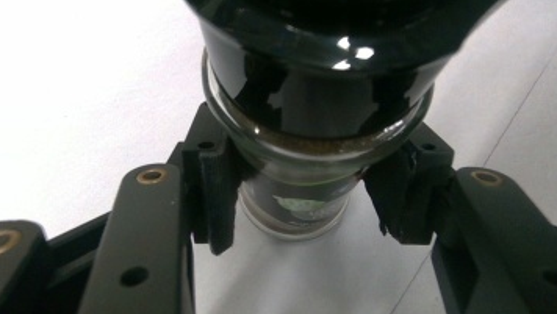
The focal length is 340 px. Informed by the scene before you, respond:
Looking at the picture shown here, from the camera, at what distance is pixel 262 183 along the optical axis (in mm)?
69

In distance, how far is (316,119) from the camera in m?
0.041

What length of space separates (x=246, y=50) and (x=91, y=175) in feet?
0.415

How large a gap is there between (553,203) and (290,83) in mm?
146

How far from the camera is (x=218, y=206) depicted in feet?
0.200

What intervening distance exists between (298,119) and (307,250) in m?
0.091

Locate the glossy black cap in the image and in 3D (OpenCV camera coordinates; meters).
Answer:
[338,39], at (0.005, -0.010, 0.030)

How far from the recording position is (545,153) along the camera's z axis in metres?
0.140

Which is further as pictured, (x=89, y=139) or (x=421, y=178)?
(x=89, y=139)

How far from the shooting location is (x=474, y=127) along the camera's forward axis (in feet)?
0.475

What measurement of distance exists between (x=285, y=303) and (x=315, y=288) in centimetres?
1.2

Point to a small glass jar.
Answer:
[299,160]

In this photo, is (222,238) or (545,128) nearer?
(222,238)

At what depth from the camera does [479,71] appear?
157 mm

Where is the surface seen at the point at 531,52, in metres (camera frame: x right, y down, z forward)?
(0.122, -0.050, 0.162)

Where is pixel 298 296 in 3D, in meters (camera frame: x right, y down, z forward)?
(0.007, 0.048, 0.118)

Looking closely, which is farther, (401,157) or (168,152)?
(168,152)

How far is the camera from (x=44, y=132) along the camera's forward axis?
0.465ft

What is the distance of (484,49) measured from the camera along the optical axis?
16.2 cm
